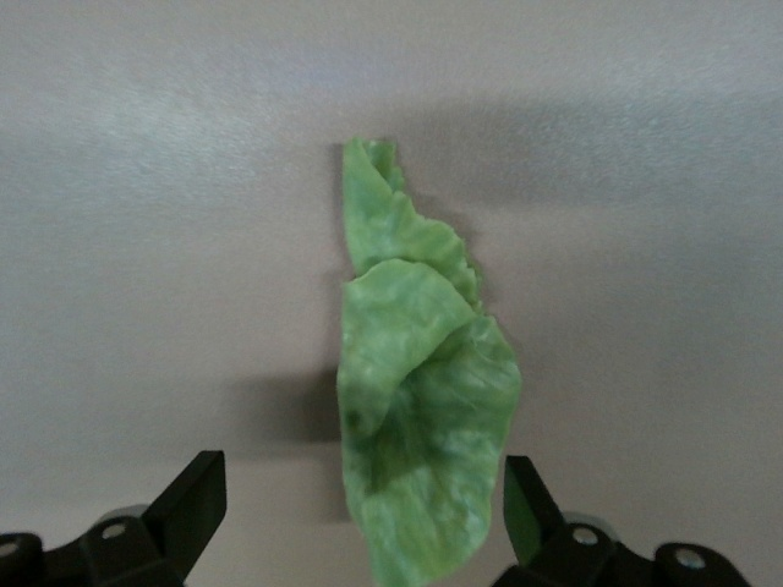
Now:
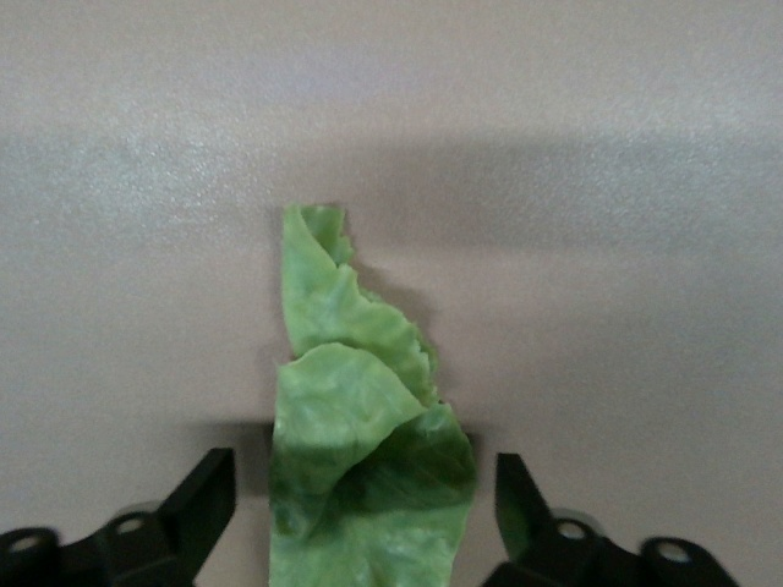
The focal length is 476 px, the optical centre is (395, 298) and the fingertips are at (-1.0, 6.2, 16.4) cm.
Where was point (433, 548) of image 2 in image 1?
[481, 448]
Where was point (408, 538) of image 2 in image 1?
[459, 439]
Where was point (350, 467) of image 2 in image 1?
[411, 369]
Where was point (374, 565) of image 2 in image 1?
[431, 461]
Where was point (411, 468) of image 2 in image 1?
[461, 374]
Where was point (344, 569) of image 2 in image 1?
[406, 463]
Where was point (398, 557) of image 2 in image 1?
[451, 454]
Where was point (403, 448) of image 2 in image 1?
[454, 355]
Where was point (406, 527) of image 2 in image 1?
[458, 429]
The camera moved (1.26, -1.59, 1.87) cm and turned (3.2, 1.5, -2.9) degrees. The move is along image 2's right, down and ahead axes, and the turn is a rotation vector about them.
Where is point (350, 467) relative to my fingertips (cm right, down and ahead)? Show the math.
Match in image 1: (411, 369)
Lens distortion: small
Without the rotation = (411, 369) rotated by (-3.2, -1.5, 2.9) degrees = (394, 397)
Disparity in y = 397 − 467 = -70 px
Pixels from centre = 397 − 298 = 99 px
Depth = (focal length × move down − pixels from centre × move ahead) ÷ disparity = (476 × (-1.59) − 99 × 1.87) ÷ (-70) = (-756.84 − 185.13) ÷ (-70) = -941.97 ÷ (-70) = 13.5 cm
Right of the camera = (x − centre x) × depth ÷ focal length = (350 − 395) × 13.5 ÷ 476 = -1.3 cm
Down from the camera = (y − centre y) × depth ÷ focal length = (467 − 298) × 13.5 ÷ 476 = 4.8 cm
From the fingertips = (right, down, depth) − fingertips = (-1.3, 4.8, 13.5) − (-1.0, 6.2, 16.4) = (-0.3, -1.4, -2.9) cm
Would the fingertips close on that exact spot? maybe
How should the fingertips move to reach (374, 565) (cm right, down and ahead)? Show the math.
Match in image 1: (431, 461)
Lens distortion: small
Without the rotation = (431, 461) rotated by (-3.2, -1.5, 2.9) degrees = (410, 492)
Disparity in y = 492 − 565 = -73 px
Pixels from centre = 492 − 298 = 194 px
Depth = (focal length × move down − pixels from centre × move ahead) ÷ disparity = (476 × (-1.59) − 194 × 1.87) ÷ (-73) = (-756.84 − 362.78) ÷ (-73) = -1119.62 ÷ (-73) = 15.3 cm
Right of the camera = (x − centre x) × depth ÷ focal length = (374 − 395) × 15.3 ÷ 476 = -0.7 cm
Down from the camera = (y − centre y) × depth ÷ focal length = (565 − 298) × 15.3 ÷ 476 = 8.6 cm
From the fingertips = (right, down, depth) − fingertips = (-0.7, 8.6, 15.3) − (-1.0, 6.2, 16.4) = (0.3, 2.4, -1.1) cm
Would the fingertips close on that exact spot? no
